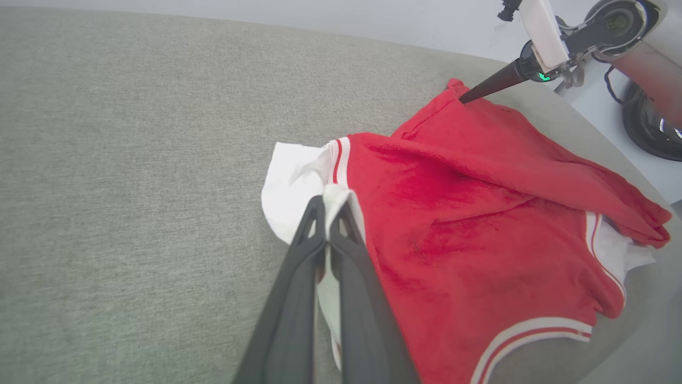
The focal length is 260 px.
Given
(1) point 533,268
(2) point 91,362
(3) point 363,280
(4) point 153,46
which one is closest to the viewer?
(3) point 363,280

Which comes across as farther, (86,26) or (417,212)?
(86,26)

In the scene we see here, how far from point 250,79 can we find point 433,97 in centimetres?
22.4

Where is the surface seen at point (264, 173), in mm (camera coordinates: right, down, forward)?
(-58, -8, 200)

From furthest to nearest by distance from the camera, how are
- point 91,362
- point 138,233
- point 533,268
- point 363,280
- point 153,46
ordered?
1. point 153,46
2. point 533,268
3. point 138,233
4. point 91,362
5. point 363,280

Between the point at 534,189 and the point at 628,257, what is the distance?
5.96 inches

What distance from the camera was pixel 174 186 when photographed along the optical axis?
0.175 metres

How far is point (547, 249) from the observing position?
0.228 metres

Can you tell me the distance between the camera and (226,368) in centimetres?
13.2

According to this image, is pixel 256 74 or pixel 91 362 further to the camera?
pixel 256 74

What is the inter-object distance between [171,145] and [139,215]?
0.059m

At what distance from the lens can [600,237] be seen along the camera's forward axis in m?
0.257

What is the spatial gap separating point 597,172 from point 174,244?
1.433ft

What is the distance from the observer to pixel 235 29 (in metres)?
0.331

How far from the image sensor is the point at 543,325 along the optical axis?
194 mm

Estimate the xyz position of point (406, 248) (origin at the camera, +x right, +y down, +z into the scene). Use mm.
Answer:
(47, 47, 188)

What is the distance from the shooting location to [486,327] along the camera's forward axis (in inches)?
7.02

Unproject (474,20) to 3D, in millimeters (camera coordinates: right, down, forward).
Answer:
(353, -430, 674)

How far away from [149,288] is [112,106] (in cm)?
15.2

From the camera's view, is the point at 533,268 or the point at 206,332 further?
the point at 533,268

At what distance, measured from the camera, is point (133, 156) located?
0.588 feet

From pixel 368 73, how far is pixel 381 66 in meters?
0.037

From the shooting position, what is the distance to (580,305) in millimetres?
213
